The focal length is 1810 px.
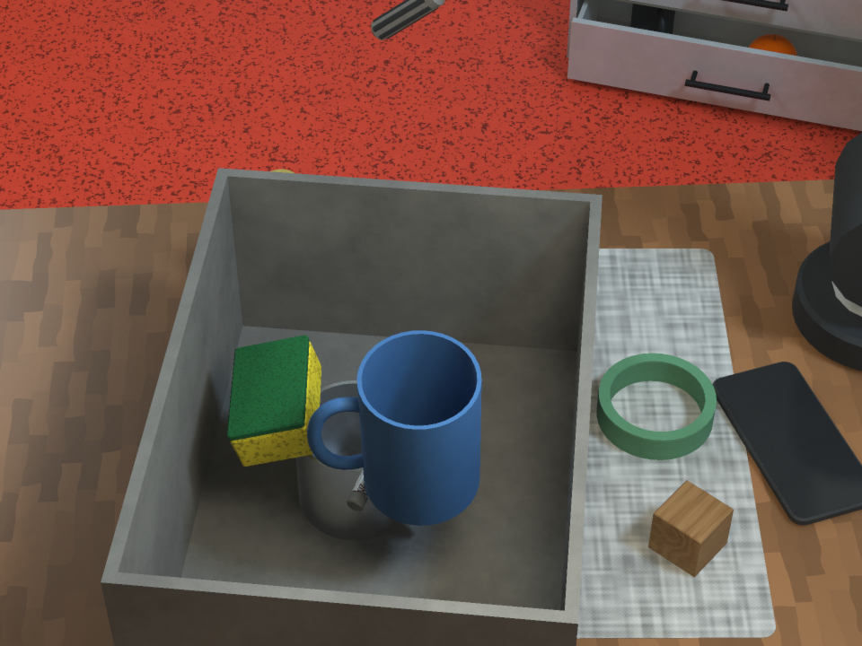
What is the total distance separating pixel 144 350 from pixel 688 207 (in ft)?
1.66

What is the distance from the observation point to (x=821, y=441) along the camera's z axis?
4.695 feet

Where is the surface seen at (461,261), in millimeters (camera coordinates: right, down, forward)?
(25, -49, 1447)

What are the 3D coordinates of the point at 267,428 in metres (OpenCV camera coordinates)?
(-0.117, 0.075, 1.293)

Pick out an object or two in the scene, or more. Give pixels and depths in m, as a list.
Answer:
- phone [792,441]: 1.431 m
- mug [413,456]: 1.200 m

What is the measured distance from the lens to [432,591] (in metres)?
1.33

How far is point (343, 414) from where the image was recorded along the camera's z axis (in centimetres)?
139.4

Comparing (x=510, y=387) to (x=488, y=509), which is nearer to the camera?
(x=488, y=509)

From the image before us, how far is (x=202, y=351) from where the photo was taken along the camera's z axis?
4.465 ft

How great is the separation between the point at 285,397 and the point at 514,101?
1676 millimetres

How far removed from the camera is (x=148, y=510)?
1.22m

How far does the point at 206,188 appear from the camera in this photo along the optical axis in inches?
108.91

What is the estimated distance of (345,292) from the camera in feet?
4.88

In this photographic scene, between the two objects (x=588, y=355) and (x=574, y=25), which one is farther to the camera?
(x=574, y=25)

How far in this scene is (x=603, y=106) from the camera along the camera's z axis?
2.91 meters

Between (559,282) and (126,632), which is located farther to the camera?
(559,282)

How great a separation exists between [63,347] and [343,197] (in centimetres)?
28.6

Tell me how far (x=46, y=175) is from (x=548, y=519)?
160.7cm
